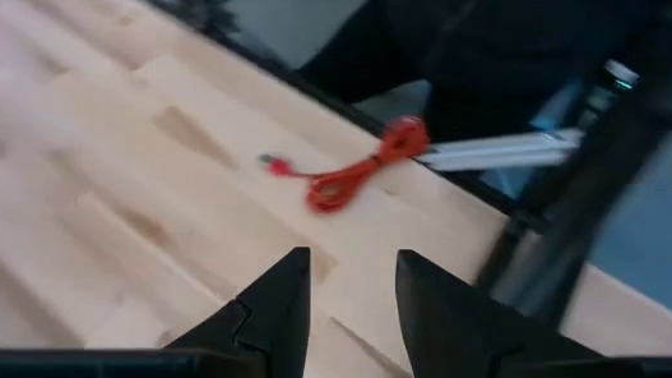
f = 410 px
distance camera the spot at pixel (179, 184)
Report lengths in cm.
It's about 40.7 centimetres away.
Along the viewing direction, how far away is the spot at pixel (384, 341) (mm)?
It's about 340 millimetres away.
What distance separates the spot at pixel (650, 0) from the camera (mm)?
Approximately 425 millimetres.
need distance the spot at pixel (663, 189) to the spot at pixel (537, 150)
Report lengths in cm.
Roughly 160.4 centimetres in a straight line.
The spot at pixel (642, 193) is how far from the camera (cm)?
It's 153.8 centimetres away.
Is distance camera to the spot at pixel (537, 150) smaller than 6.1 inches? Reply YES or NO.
NO
